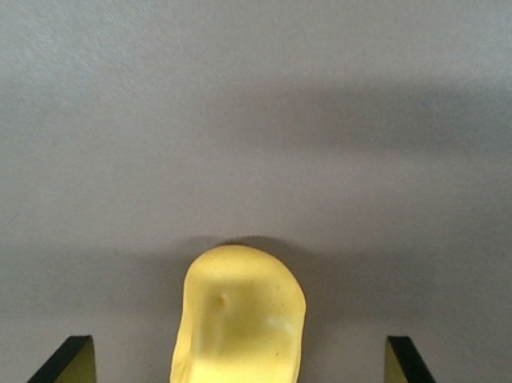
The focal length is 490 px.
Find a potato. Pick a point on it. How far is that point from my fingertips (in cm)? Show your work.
Where the fingertips would meet: at (241, 368), depth ≈ 16.4 cm
Potato: at (239, 346), depth ≈ 18.5 cm
Ahead = object depth − fingertip depth = 18.5 − 16.4 = 2.1 cm
Right of the fingertips ≈ -0.2 cm
Down from the fingertips ≈ -0.1 cm
Total distance = √(ahead² + right² + down²) = √(2.1² + (-0.2)² + (-0.1)²) = 2.1 cm
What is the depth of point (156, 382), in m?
0.239
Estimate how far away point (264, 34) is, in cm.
20.9
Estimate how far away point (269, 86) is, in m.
0.213
